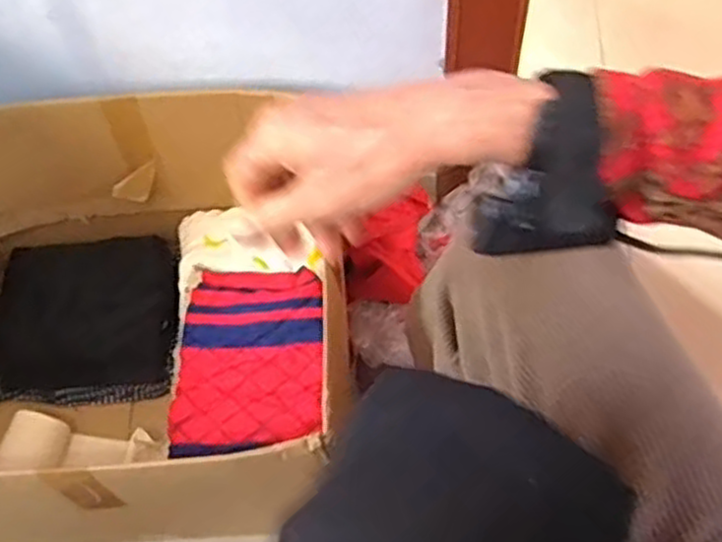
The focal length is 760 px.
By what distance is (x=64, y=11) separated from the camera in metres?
0.830

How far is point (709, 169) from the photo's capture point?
31.5cm

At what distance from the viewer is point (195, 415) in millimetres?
874

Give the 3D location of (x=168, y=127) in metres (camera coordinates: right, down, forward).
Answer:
(-0.225, -0.168, 0.894)

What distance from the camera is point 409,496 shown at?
0.815ft

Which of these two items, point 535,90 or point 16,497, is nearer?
point 535,90

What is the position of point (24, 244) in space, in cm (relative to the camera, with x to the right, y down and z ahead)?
(-44.3, -3.4, 100.9)

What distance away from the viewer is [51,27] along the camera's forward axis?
0.850m

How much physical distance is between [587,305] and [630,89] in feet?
0.735

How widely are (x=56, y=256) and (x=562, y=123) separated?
2.820ft

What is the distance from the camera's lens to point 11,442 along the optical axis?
0.874 meters

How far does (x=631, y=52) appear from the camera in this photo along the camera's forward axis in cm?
122.5

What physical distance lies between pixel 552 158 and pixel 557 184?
1.3 centimetres

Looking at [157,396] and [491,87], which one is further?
[157,396]

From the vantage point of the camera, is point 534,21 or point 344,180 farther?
point 534,21

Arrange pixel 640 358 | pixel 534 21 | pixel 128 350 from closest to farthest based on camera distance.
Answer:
pixel 640 358 → pixel 128 350 → pixel 534 21

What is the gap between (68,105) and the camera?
894 mm

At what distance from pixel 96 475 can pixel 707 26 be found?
3.545 feet

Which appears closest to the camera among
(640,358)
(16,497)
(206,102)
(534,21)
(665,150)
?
(665,150)

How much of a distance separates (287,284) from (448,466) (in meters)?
0.659

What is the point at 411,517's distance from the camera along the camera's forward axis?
0.246 meters

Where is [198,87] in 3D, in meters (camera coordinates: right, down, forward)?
(-0.188, -0.213, 0.884)

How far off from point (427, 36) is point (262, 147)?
494 mm
